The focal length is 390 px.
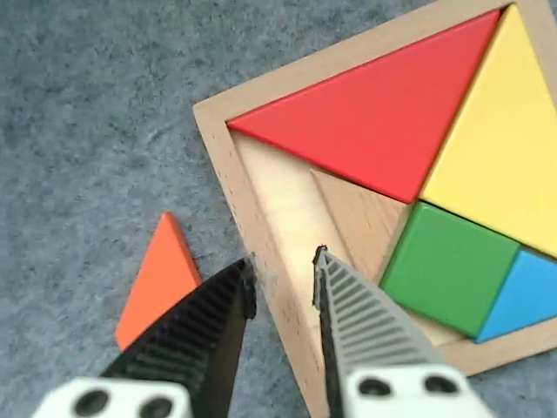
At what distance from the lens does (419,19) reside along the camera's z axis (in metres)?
0.128

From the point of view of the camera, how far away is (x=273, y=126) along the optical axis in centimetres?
13.4

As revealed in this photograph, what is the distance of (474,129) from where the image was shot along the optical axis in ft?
0.422

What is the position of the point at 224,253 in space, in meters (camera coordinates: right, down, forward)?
(-0.020, 0.017, 0.147)

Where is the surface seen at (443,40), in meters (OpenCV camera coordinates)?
(0.054, -0.054, 0.127)

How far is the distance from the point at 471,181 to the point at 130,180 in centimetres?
12.0

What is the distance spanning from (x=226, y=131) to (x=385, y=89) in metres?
0.055

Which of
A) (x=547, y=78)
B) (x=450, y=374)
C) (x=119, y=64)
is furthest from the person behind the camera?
(x=119, y=64)

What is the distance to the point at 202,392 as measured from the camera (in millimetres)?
79

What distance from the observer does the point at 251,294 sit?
12.4 centimetres

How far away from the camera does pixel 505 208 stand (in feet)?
0.424

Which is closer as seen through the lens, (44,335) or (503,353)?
(503,353)

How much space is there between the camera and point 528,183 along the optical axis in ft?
0.421

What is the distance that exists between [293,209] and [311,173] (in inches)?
0.56

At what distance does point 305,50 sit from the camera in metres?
0.141

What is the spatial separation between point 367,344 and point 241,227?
2.53 inches

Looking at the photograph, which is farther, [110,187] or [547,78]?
[110,187]

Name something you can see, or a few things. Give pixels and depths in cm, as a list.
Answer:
- orange triangle (161, 279): 14.0 cm
